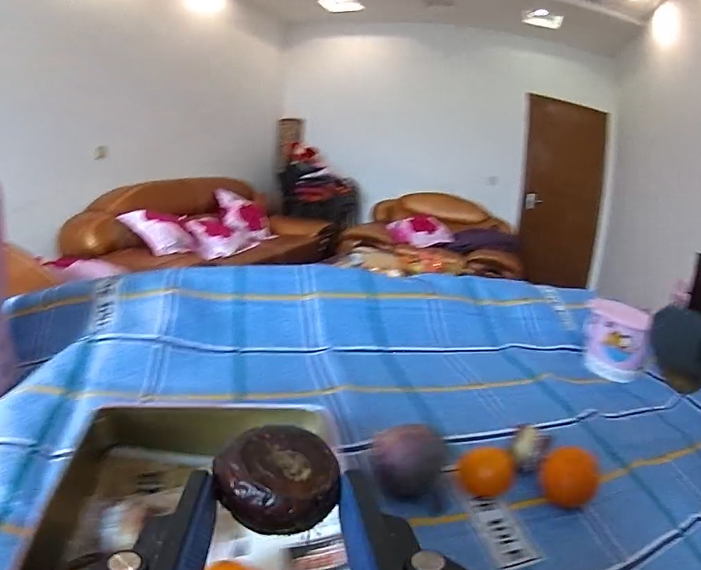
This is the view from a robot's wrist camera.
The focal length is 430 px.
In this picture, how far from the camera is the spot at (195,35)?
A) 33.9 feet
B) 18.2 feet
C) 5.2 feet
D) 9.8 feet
D
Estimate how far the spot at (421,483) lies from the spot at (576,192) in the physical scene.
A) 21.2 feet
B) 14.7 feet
B
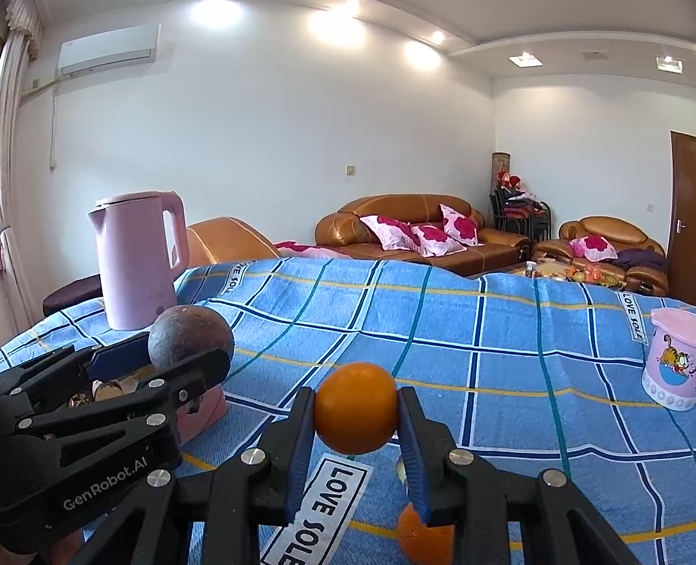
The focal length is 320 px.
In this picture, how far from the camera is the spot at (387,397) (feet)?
0.4 feet
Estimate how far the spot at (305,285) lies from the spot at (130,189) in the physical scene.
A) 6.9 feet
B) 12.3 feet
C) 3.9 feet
A
